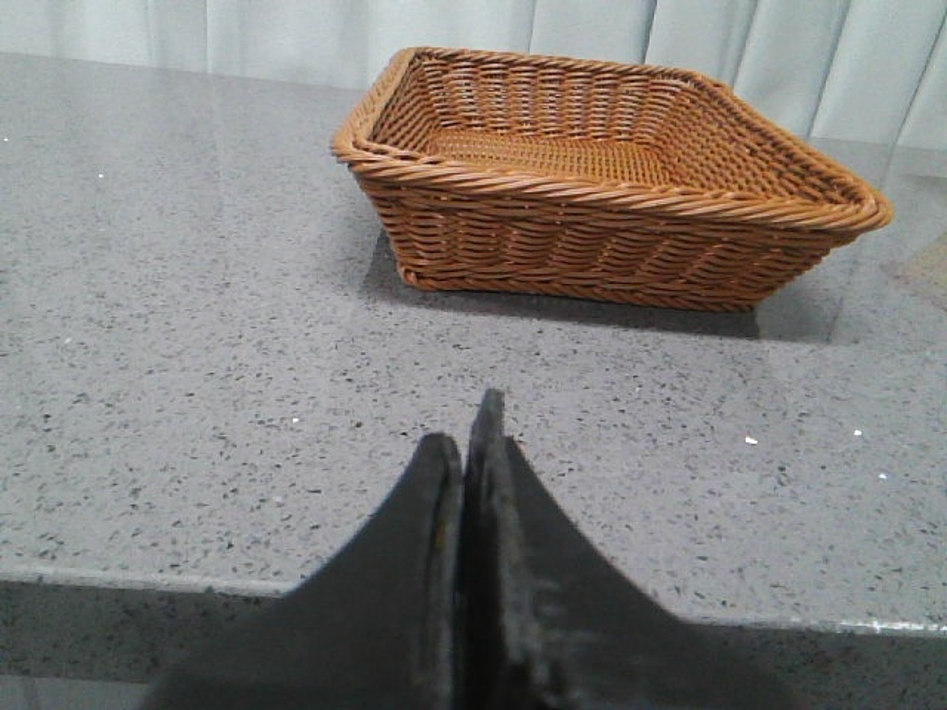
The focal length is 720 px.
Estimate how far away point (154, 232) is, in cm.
36.6
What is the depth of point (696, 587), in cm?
19.5
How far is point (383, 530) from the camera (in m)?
0.08
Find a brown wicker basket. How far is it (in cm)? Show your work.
Location: (602, 181)
Edge pixels: (344, 161), (887, 202)
Size in the image = √((887 − 344)² + (202 − 161)²) = 545 px
Physical size ≈ 22.7 cm
Distance = focal length × physical size / size in the image = 720 × 22.7 / 545 = 30.0 cm
